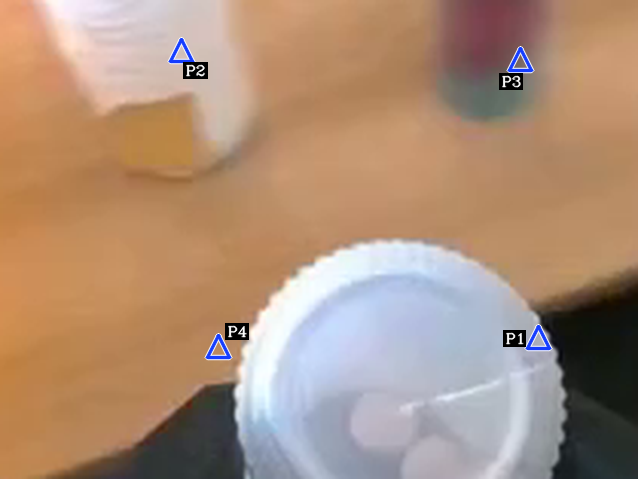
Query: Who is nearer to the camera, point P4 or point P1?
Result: Pretty sure it's point P1.
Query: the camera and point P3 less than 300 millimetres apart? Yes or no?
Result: yes
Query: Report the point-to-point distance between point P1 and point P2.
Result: My estimate is 103 millimetres.
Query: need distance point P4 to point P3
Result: I'd say 84 millimetres.
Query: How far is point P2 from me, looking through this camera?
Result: The depth is 178 millimetres.
